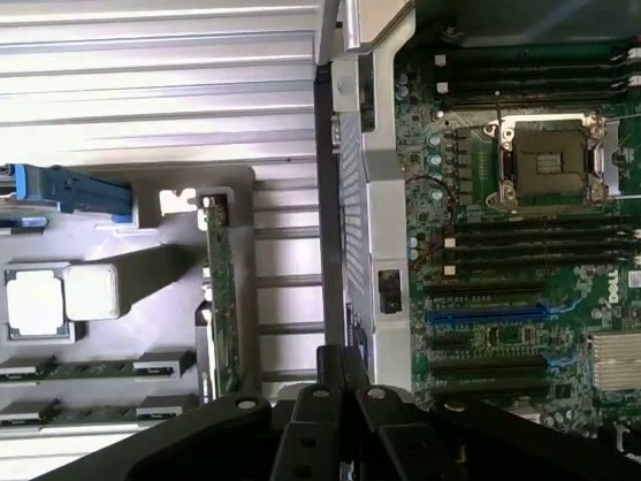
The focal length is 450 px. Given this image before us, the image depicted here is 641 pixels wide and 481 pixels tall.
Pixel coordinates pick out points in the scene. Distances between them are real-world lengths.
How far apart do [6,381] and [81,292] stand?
183 mm

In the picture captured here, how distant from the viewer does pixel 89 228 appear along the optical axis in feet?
1.169

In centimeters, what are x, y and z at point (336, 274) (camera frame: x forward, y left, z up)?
(35.9, -1.3, -2.7)

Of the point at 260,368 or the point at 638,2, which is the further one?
the point at 260,368

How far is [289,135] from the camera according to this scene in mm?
367

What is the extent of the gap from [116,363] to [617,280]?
1.327ft

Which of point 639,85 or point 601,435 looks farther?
point 601,435

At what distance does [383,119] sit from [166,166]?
21.5cm

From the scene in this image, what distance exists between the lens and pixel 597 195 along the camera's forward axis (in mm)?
355

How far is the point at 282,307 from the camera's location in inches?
14.76

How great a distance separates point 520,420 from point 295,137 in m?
0.302

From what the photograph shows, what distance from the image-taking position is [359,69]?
21.6 cm

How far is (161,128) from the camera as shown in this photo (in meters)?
0.364

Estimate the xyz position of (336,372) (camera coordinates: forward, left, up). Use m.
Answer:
(0.133, -0.005, -0.039)

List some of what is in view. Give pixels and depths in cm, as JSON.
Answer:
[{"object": "ram", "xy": [91, 368], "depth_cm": 35.1}]

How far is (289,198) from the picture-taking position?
370 millimetres

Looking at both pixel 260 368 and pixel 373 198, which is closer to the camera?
pixel 373 198

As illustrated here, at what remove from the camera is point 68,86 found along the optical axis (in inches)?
14.17
